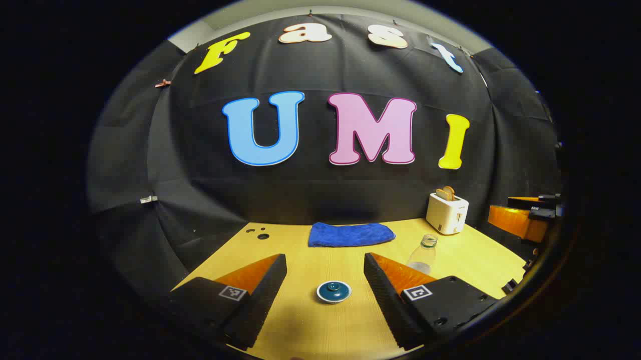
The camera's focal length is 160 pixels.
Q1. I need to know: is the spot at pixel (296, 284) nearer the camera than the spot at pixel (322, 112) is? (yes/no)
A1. Yes

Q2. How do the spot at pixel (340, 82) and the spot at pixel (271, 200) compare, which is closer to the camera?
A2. The spot at pixel (340, 82)

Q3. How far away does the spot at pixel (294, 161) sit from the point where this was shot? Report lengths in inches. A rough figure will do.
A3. Approx. 24 inches

